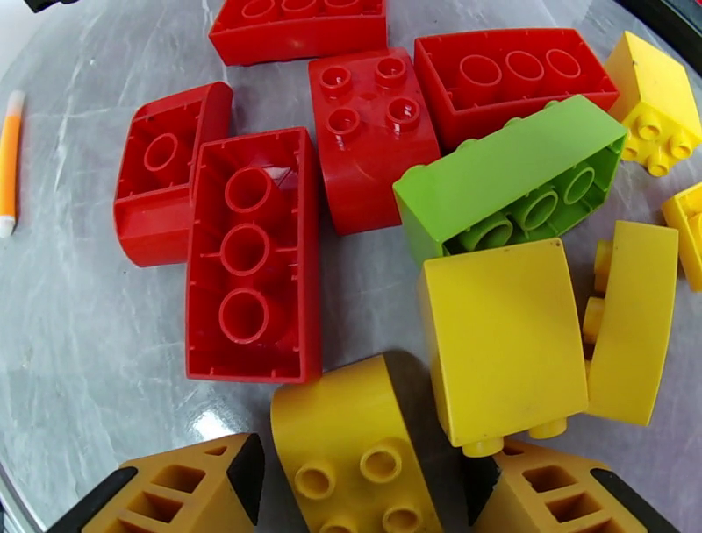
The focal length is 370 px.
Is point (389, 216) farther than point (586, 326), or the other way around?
point (389, 216)

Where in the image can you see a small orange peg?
(9, 167)

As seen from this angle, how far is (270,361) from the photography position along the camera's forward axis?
8.8 centimetres

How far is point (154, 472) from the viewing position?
0.06m

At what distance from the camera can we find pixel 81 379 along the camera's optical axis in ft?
0.35

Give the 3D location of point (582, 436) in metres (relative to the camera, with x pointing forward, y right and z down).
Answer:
(0.090, 0.069, 0.052)

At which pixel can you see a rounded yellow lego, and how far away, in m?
[354, 456], 0.077 m

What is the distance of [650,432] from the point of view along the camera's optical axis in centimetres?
8.6

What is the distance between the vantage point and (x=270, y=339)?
0.09 m

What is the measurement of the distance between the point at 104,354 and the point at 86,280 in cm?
3.2

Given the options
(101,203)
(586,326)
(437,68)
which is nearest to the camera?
(586,326)

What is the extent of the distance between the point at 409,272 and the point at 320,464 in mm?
58

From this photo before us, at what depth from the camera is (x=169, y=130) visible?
0.10 metres

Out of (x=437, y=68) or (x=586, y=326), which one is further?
(x=437, y=68)

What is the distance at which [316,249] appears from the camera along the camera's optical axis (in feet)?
0.33

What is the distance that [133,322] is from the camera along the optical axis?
110 millimetres

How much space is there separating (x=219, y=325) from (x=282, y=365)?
0.067 feet

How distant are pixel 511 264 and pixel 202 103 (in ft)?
0.32

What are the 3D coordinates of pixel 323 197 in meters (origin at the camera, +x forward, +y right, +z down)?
(0.110, -0.011, -0.022)
